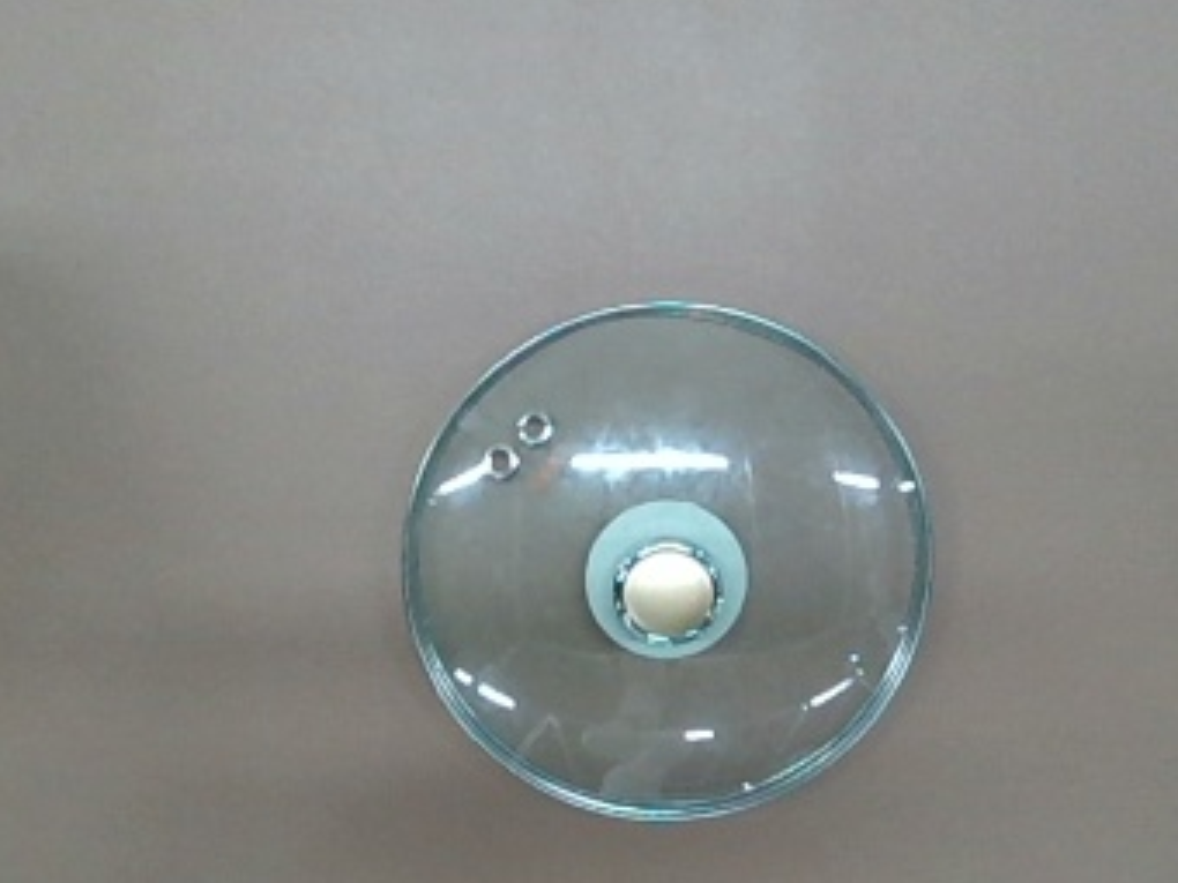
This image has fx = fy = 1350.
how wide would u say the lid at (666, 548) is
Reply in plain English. I'd say 0.237 m.
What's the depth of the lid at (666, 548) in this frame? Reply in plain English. 0.594 m.
